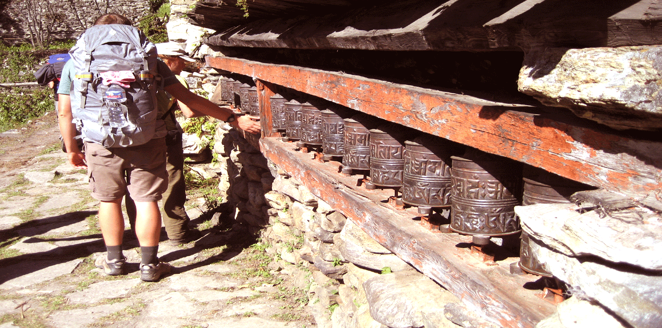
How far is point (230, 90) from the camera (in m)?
5.941
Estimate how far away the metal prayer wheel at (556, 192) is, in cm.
167.9
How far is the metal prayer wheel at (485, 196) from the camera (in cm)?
194.6
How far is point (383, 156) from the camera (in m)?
2.641
